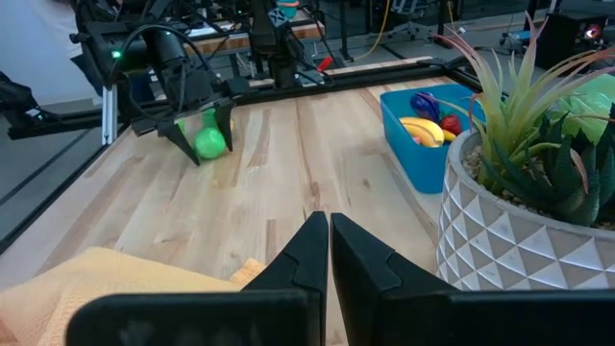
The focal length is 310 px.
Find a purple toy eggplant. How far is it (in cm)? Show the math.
Location: (426, 107)
Opposite edges: (412, 108), (438, 108)
Size in the image = 438 - 412 = 26 px
Actual size ≈ 3.7 cm
Depth = focal length · actual size / size in the image = 310 · 3.7 / 26 = 44.1 cm
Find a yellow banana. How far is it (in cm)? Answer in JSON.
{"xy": [424, 129], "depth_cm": 44.2}
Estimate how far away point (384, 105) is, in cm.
45.4
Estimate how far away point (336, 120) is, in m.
0.59
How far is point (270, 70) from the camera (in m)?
0.72
